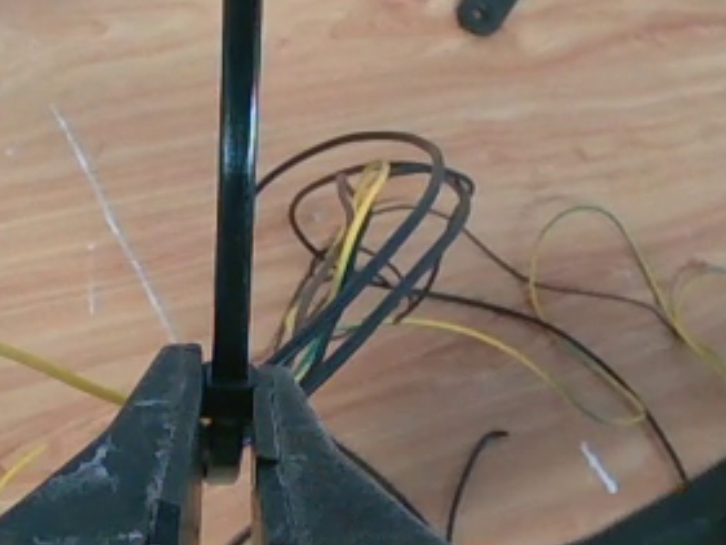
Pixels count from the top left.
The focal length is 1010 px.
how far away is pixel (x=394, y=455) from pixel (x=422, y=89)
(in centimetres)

19.0 centimetres.

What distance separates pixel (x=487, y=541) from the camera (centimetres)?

44.0 centimetres.

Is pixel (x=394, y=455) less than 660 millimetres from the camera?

Yes.

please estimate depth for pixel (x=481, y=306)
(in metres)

0.484 metres.

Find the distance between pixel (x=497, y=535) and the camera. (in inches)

17.5 inches.

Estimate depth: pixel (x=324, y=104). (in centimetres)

48.9 centimetres.

